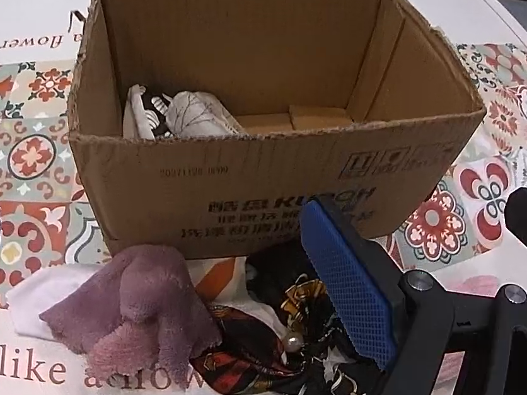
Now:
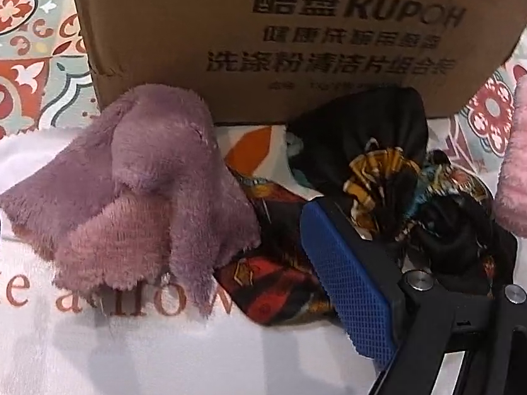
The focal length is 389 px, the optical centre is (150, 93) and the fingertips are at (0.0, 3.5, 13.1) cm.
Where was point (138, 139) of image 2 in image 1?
[136, 288]
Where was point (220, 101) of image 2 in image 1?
[194, 249]
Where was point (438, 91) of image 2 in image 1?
[366, 226]
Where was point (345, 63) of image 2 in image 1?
[281, 226]
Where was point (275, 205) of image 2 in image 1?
[229, 321]
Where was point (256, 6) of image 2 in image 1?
[210, 209]
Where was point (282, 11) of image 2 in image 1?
[229, 210]
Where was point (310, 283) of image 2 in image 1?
[254, 369]
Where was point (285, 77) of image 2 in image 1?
[238, 236]
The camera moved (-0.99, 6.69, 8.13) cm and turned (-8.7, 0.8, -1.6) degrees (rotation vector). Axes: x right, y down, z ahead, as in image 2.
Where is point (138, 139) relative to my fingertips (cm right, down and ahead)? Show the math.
Match in image 1: (136, 288)
Lens distortion: too large to triangulate
Estimated depth ~ 15.1 cm
Right of the camera = (x - centre x) * depth / focal length = (138 - 150) * 15.1 / 389 = -0.5 cm
Down from the camera = (y - centre y) * depth / focal length = (139 - 93) * 15.1 / 389 = 1.8 cm
From the fingertips = (right, down, depth) - fingertips = (-0.5, 1.8, 15.1) - (0.0, 3.5, 13.1) = (-0.5, -1.7, 2.0) cm
If I closed now, would that point be between the fingertips? no
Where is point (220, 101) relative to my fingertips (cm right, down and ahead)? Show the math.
Match in image 1: (194, 249)
Lens distortion: too large to triangulate
Estimated depth ~ 19.2 cm
Right of the camera = (x - centre x) * depth / focal length = (220 - 150) * 19.2 / 389 = 3.5 cm
Down from the camera = (y - centre y) * depth / focal length = (101 - 93) * 19.2 / 389 = 0.4 cm
From the fingertips = (right, down, depth) - fingertips = (3.5, 0.4, 19.2) - (0.0, 3.5, 13.1) = (3.5, -3.1, 6.1) cm
If I closed now, would that point be between the fingertips? no
